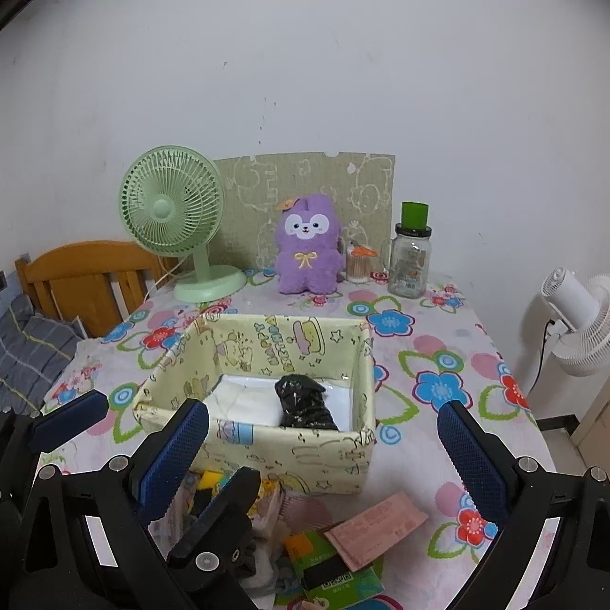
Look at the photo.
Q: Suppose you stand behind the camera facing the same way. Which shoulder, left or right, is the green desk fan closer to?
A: left
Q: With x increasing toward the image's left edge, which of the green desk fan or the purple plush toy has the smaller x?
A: the purple plush toy
